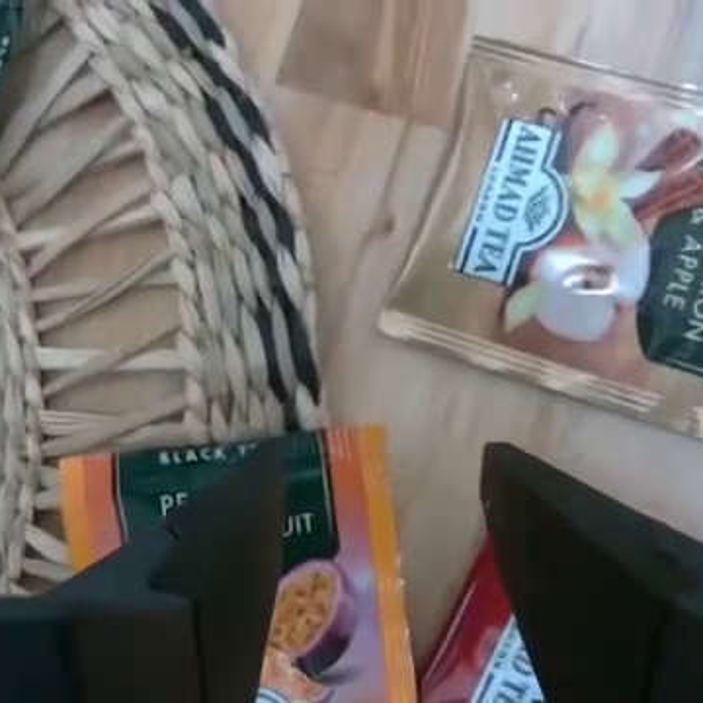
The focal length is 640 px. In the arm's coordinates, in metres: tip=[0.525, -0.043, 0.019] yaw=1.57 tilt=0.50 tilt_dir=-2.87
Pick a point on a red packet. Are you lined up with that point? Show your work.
Red packet: at (473, 645)
Going straight down, the gripper lands at: (389, 457)
Gap right in the picture ~ 0.016 m
Gap up in the picture ~ -0.037 m
Picture right, in the arm's axes = (cos(yaw), sin(yaw)) = (cos(1.57), sin(1.57)) = (0.001, 1.000)
Picture up, in the arm's axes = (-sin(yaw), cos(yaw)) = (-1.000, 0.001)
Move = gap right * picture right + gap up * picture up = 0.016 * (0.001, 1.000) + (-0.037) * (-1.000, 0.001) = (0.037, 0.016) m
New position = tip + move = (0.525, -0.043) + (0.037, 0.016) = (0.562, -0.027) m
Distance to move = sqrt(0.037**2 + 0.016**2) = 0.040 m
Lined up (within 0.02 m)? 0.040 >= 0.02, so no
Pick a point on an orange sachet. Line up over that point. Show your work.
Orange sachet: at (321, 557)
Going straight down, the gripper lands at: (389, 457)
Gap right in the picture ~ -0.014 m
Gap up in the picture ~ -0.020 m
Picture right, in the arm's axes = (cos(yaw), sin(yaw)) = (cos(1.57), sin(1.57)) = (0.001, 1.000)
Picture up, in the arm's axes = (-sin(yaw), cos(yaw)) = (-1.000, 0.001)
Move = gap right * picture right + gap up * picture up = -0.014 * (0.001, 1.000) + (-0.020) * (-1.000, 0.001) = (0.020, -0.014) m
New position = tip + move = (0.525, -0.043) + (0.020, -0.014) = (0.545, -0.057) m
Distance to move = sqrt(0.020**2 + (-0.014)**2) = 0.024 m
Lined up before the move (within 0.02 m)? 0.024 >= 0.02, so no
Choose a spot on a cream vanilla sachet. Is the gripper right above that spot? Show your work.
Cream vanilla sachet: at (631, 243)
Going straight down, the gripper lands at: (389, 457)
Gap right in the picture ~ 0.048 m
Gap up in the picture ~ 0.043 m
Picture right, in the arm's axes = (cos(yaw), sin(yaw)) = (cos(1.57), sin(1.57)) = (0.001, 1.000)
Picture up, in the arm's axes = (-sin(yaw), cos(yaw)) = (-1.000, 0.001)
Move = gap right * picture right + gap up * picture up = 0.048 * (0.001, 1.000) + 0.043 * (-1.000, 0.001) = (-0.043, 0.048) m
New position = tip + move = (0.525, -0.043) + (-0.043, 0.048) = (0.482, 0.005) m
Distance to move = sqrt((-0.043)**2 + 0.048**2) = 0.064 m
Lined up (within 0.02 m)? 0.064 >= 0.02, so no
